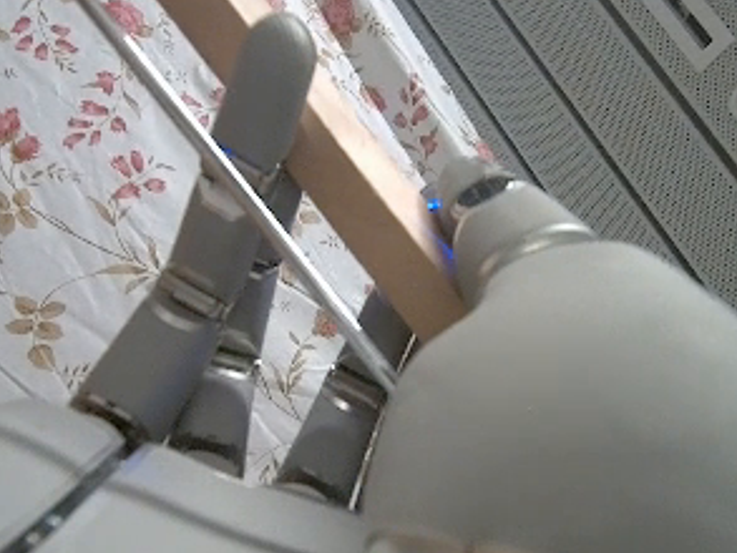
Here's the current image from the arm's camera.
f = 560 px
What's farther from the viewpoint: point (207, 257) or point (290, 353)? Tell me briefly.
Point (290, 353).

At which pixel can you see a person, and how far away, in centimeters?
I don't see a person.

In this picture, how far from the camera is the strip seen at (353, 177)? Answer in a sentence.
The strip seen at (353, 177) sits about 12.3 centimeters away.

